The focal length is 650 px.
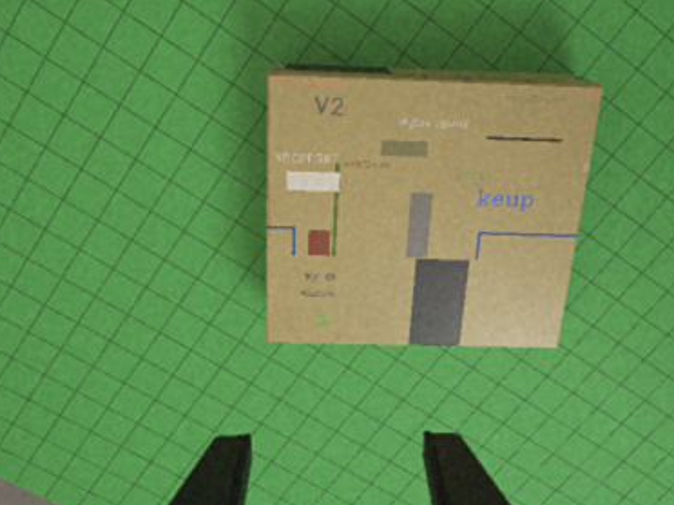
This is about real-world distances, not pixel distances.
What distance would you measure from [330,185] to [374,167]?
0.016 m

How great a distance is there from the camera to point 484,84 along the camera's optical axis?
0.694ft

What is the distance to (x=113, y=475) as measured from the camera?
30.6 centimetres

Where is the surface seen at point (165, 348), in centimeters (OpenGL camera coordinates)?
(-7.3, -4.0, -28.0)

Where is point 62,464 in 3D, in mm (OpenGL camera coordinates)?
(-124, -95, -302)

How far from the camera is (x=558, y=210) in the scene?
0.230m

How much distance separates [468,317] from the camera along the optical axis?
24.7 centimetres

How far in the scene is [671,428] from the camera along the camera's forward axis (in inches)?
11.98

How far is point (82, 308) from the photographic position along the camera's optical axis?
0.889ft

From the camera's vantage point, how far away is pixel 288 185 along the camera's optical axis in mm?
224

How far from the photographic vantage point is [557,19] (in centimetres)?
22.9

